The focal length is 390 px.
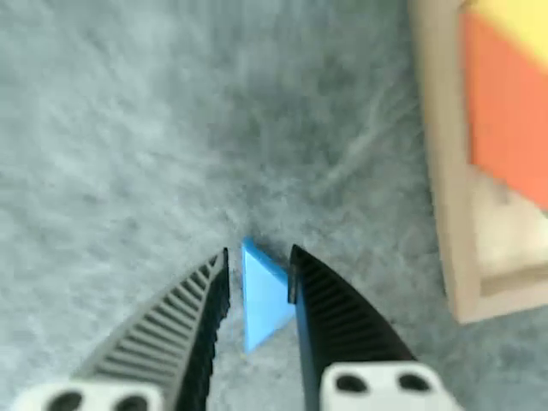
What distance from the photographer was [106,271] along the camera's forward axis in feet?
0.483

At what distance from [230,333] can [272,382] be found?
0.031 metres

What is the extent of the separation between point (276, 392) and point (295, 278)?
0.080 meters

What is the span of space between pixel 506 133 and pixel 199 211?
0.105 metres

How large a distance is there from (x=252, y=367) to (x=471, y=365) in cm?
9.4

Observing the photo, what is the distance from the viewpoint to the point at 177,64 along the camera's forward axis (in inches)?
4.69

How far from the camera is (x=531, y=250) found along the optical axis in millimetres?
146

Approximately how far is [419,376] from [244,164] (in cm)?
8.4

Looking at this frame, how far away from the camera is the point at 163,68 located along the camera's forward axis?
11.9 cm

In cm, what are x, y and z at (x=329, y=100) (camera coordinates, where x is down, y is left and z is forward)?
(-3.4, -1.8, 12.5)

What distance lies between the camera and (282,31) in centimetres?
11.6

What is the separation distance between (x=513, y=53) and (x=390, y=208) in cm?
6.0

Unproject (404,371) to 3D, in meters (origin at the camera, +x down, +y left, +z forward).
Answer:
(0.032, -0.026, 0.076)

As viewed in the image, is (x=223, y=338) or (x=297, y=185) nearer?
(x=297, y=185)

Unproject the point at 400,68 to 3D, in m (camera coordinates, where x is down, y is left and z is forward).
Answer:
(-0.043, -0.040, 0.122)

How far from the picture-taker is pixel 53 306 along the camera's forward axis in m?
0.153

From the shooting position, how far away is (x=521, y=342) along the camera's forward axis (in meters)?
0.163

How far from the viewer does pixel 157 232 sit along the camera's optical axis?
0.142 meters

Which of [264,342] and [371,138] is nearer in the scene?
[371,138]

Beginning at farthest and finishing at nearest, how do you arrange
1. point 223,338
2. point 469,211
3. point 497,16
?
point 223,338, point 469,211, point 497,16

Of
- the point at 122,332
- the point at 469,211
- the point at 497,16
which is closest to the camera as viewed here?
the point at 122,332

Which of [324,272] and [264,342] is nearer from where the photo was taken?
[324,272]

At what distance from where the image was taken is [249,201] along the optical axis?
13.8cm
